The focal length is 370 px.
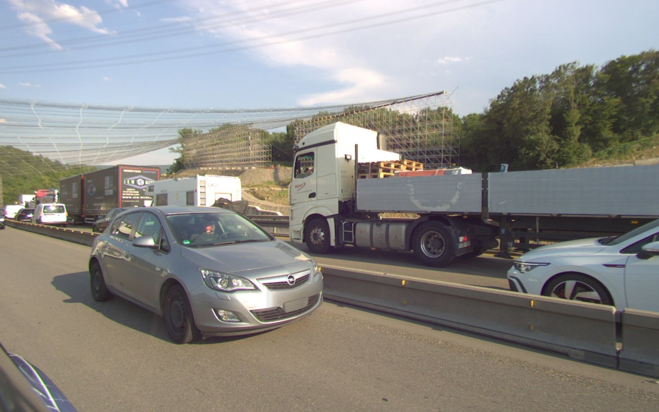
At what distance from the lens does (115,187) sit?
22.9 m

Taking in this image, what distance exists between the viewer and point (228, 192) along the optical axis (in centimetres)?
1720

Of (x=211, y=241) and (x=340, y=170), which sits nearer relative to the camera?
(x=211, y=241)

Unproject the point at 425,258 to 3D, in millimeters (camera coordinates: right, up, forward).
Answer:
(2224, -1185, 8405)

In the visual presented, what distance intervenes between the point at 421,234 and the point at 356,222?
204cm

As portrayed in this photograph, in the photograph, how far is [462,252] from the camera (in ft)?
25.9

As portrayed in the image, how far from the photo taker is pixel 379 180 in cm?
919

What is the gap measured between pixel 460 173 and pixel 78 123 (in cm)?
7214

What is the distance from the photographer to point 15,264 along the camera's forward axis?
32.1ft

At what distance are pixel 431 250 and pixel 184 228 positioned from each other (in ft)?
17.8

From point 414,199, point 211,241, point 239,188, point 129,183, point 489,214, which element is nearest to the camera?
point 211,241

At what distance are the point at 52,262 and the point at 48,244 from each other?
6939 millimetres

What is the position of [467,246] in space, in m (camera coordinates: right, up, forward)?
(3.07, -0.88, 8.08)

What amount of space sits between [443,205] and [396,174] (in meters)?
2.07

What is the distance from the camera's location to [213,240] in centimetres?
533

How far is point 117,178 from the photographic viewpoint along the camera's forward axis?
74.4 ft

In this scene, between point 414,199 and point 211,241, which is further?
point 414,199

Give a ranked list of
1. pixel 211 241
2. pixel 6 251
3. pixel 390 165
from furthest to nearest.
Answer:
pixel 6 251 → pixel 390 165 → pixel 211 241

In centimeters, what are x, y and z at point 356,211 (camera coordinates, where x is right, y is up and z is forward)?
(73, -14, 966)

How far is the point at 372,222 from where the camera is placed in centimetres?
974

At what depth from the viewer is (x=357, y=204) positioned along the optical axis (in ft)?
33.3

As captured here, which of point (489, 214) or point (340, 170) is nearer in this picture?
point (489, 214)

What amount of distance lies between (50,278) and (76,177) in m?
26.6
